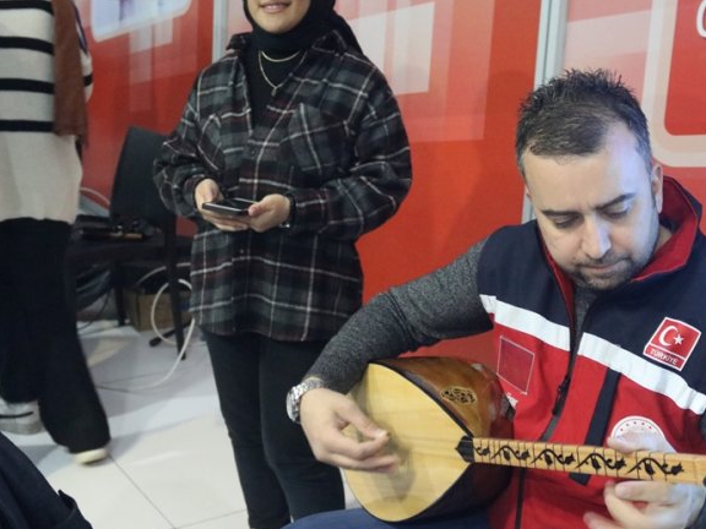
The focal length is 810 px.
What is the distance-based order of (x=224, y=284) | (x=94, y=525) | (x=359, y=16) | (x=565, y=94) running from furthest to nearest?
(x=359, y=16) > (x=94, y=525) > (x=224, y=284) > (x=565, y=94)

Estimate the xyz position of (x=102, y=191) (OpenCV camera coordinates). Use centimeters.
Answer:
(-146, -43, 480)

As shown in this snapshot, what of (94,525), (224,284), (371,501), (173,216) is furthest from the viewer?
(173,216)

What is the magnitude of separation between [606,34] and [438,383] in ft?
3.50

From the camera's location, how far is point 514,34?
2.13 m

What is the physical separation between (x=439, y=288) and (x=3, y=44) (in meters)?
1.49

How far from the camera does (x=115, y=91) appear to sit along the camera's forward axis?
14.6ft

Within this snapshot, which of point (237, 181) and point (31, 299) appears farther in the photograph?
point (31, 299)

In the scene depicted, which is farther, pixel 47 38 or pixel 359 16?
pixel 359 16

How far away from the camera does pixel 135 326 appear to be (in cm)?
404

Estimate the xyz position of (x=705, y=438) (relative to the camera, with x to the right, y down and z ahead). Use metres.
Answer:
(0.45, 0.22, 1.01)

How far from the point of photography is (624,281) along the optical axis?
3.48 ft

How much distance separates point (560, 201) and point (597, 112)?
13 centimetres

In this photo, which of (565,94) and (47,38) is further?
(47,38)

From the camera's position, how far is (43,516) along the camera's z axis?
1.01 m

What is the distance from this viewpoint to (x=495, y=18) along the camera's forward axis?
7.16ft

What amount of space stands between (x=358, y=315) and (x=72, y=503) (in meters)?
0.56

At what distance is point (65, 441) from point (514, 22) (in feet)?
6.04

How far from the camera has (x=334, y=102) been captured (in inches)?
66.1

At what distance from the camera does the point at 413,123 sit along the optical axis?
2.52m

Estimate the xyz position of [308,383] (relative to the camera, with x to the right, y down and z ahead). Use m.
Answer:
(-0.07, 0.20, 1.38)

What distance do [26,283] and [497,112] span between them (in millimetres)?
1422

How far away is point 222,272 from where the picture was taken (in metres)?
1.73
